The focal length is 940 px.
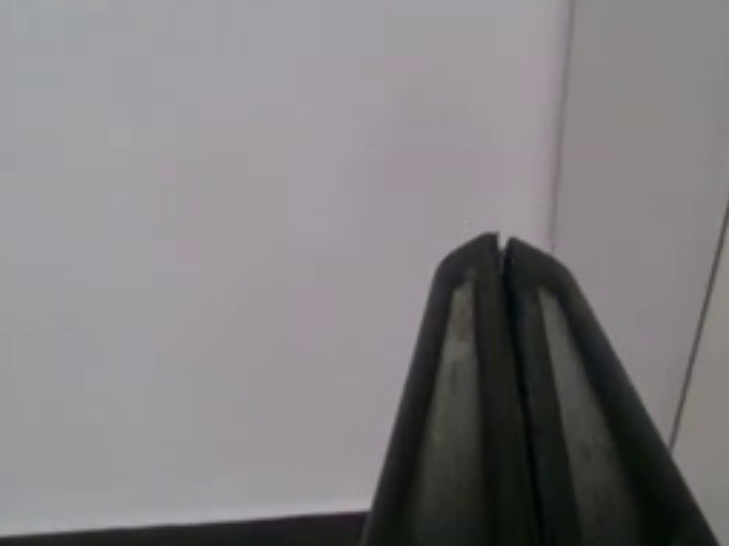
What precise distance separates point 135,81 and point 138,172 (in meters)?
0.082

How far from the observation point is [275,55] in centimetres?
70.8

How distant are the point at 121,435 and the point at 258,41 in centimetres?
46.6

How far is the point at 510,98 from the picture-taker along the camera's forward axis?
729 millimetres

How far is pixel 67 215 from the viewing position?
2.618 feet

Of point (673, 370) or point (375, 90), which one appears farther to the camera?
point (375, 90)

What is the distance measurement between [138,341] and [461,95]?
0.386m

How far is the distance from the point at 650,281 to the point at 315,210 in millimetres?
343

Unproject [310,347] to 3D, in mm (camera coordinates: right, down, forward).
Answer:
(-51, 72, 900)

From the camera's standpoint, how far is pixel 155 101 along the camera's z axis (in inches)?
28.82

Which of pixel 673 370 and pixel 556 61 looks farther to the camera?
pixel 556 61

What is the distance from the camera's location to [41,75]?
71.7 cm

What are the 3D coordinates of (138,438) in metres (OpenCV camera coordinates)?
(-0.231, 0.172, 0.977)

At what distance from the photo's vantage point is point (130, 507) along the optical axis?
105.0 cm

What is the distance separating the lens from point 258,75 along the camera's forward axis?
720mm

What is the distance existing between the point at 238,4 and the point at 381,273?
0.268 meters

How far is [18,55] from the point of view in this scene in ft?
2.320

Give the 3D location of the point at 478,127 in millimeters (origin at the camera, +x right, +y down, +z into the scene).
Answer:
(92, -116, 746)

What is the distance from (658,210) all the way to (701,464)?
0.498 ft

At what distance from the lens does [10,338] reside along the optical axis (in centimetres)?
88.4
